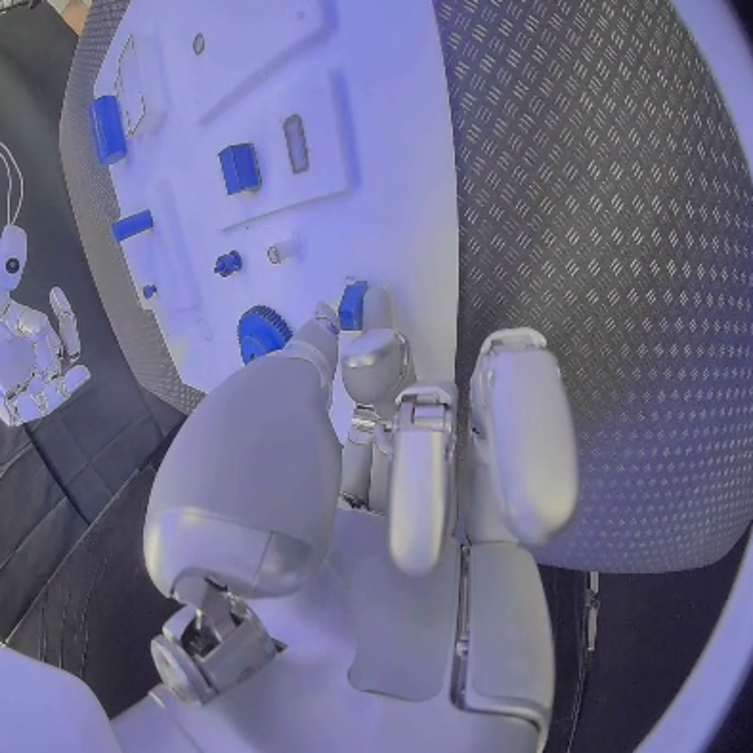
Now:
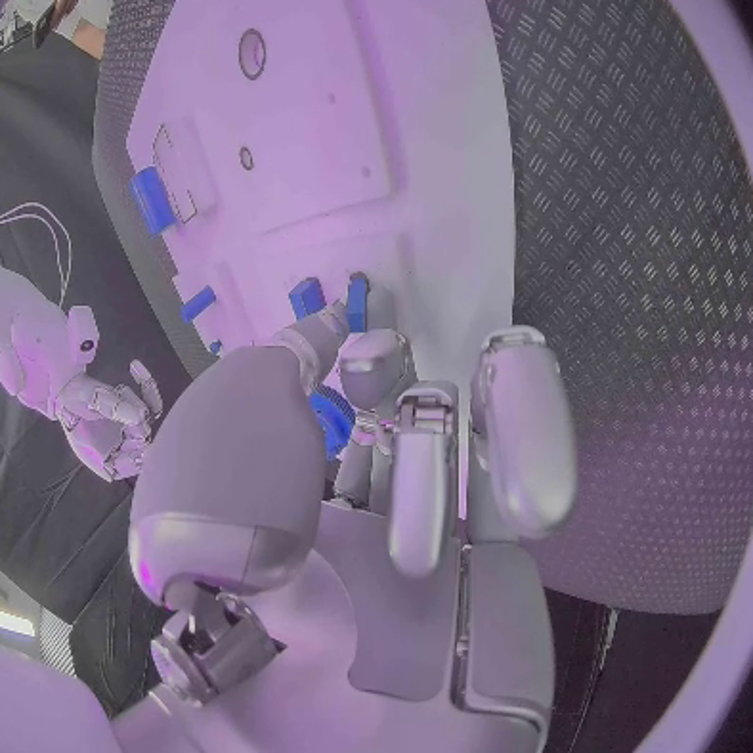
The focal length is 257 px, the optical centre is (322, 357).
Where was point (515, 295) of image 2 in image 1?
[453, 118]
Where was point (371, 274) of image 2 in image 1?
[303, 117]
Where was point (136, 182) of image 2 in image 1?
[96, 109]
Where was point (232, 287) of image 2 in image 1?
[169, 205]
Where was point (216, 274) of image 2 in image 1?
[157, 194]
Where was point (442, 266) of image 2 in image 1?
[374, 92]
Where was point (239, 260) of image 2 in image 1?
[179, 168]
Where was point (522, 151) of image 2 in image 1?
out of view
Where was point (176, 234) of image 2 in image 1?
[124, 164]
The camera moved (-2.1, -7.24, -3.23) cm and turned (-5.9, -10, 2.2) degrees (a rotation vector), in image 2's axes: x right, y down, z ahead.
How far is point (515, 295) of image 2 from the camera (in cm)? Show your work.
Match in image 1: (453, 118)
Lens distortion: too large to triangulate
Depth by eye: about 9.9 cm
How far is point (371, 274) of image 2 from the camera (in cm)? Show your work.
Match in image 1: (303, 117)
Lens distortion: too large to triangulate
Depth by eye: about 13.0 cm
